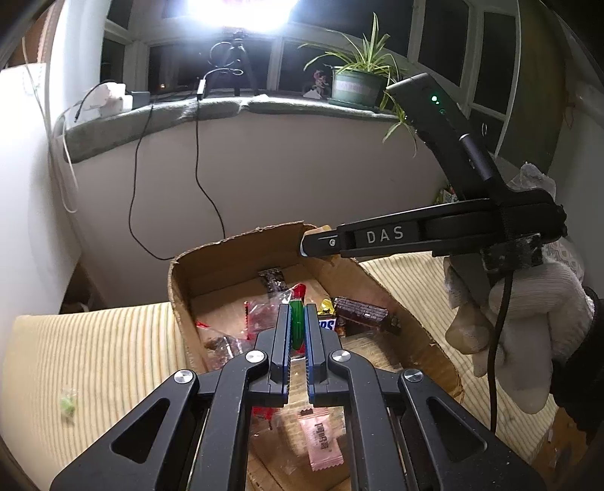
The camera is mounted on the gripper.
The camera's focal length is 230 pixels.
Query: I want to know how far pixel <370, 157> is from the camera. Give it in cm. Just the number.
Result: 56.6
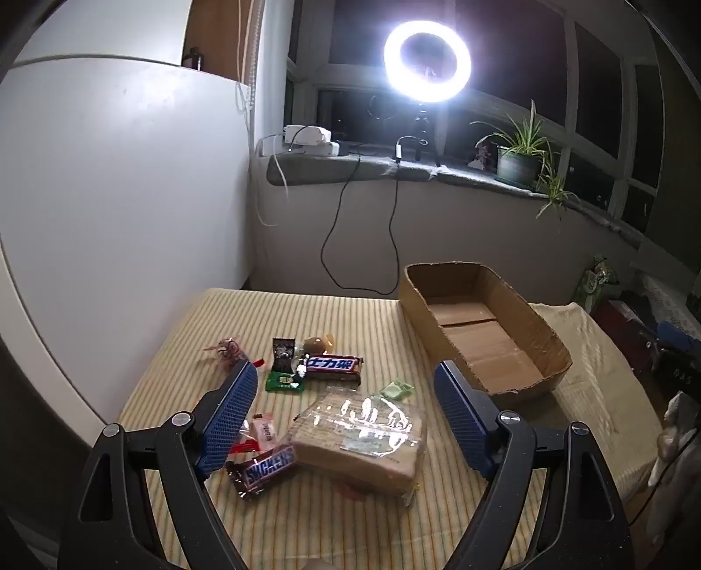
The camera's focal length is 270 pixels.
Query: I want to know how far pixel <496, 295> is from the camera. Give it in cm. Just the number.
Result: 41.6
